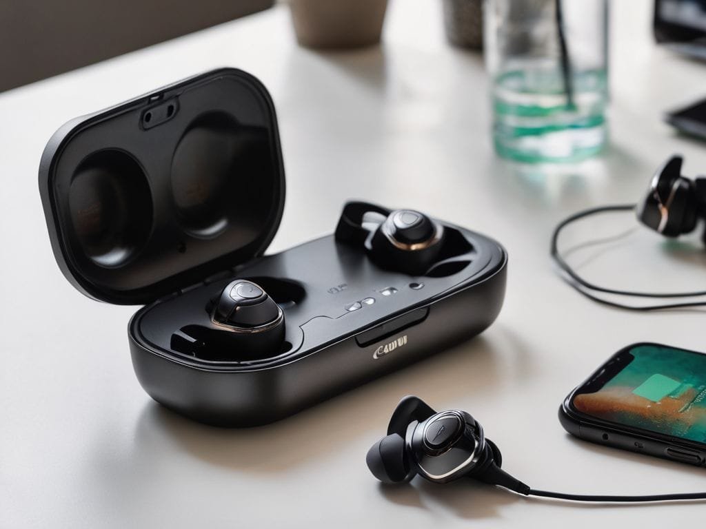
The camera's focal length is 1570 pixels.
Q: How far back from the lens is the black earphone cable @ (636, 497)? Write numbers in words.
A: sixteen inches
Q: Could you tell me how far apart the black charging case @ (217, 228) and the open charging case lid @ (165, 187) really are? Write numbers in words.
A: one inch
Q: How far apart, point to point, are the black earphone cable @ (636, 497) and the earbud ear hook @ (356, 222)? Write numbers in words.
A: five inches
